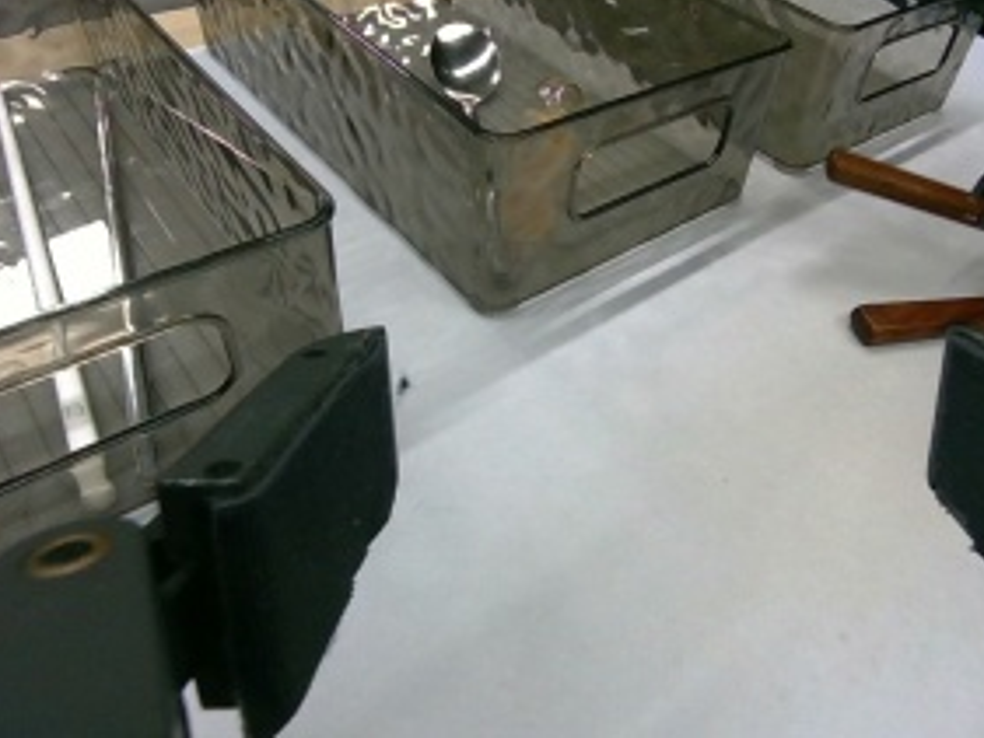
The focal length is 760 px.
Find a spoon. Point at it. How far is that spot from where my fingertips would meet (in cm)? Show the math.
Where the fingertips would meet: pixel (670, 369), depth ≈ 11.4 cm
Spoon: pixel (463, 47), depth ≈ 38.0 cm
Ahead = object depth - fingertip depth = 38.0 - 11.4 = 26.6 cm
Right of the fingertips ≈ -8.1 cm
Down from the fingertips ≈ -14.4 cm
Distance = sqrt(ahead^2 + right^2 + down^2) = sqrt(26.6^2 + (-8.1)^2 + (-14.4)^2) = 31.3 cm
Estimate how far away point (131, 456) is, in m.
0.194
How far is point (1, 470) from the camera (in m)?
0.208
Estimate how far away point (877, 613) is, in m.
0.215
